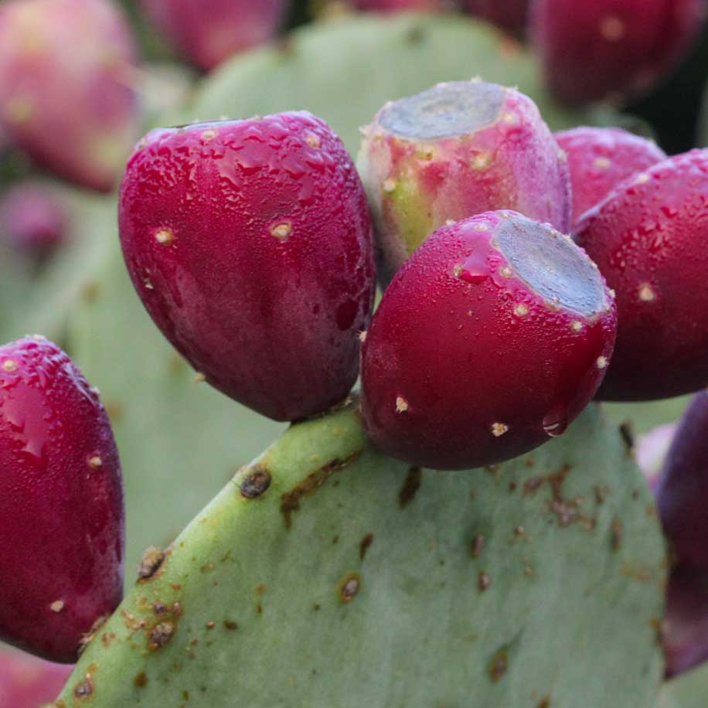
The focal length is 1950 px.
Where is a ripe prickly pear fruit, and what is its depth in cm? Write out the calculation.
Position in the image: (253, 255)
Edges: (200, 124), (317, 410)
Apparent size = √((317 - 200)² + (410 - 124)²) = 309 px
Physical size ≈ 6.6 cm
Depth = focal length · physical size / apparent size = 1950 · 6.6 / 309 = 41.7 cm
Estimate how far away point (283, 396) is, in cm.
43.6
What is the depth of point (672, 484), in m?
0.52
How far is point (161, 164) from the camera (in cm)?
41.0
